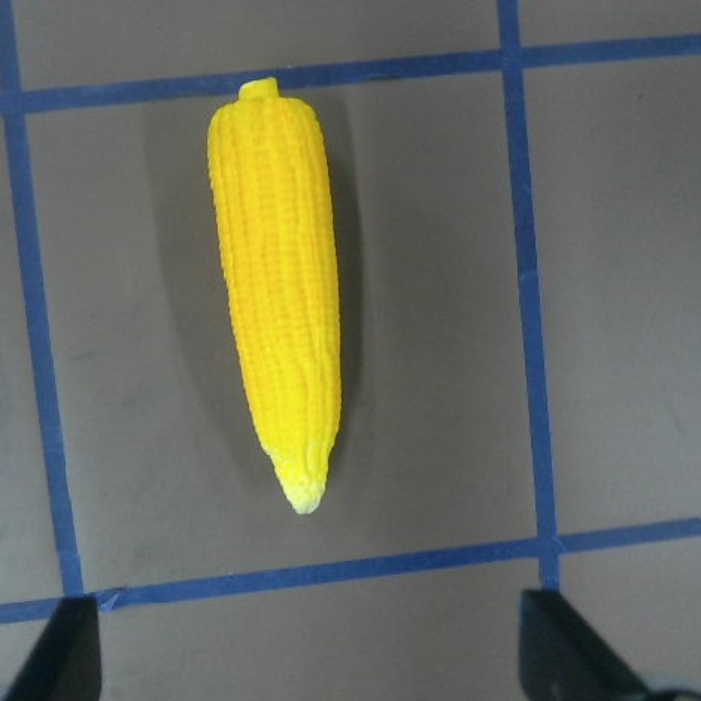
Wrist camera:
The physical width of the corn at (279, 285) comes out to 5cm.
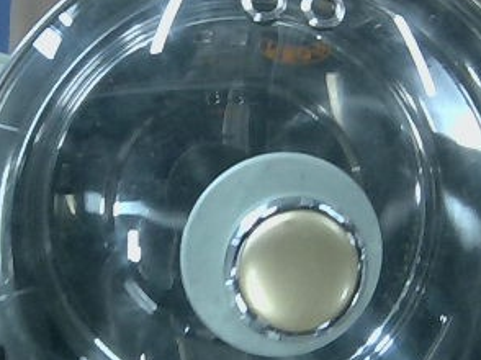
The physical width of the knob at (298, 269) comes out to 4cm.
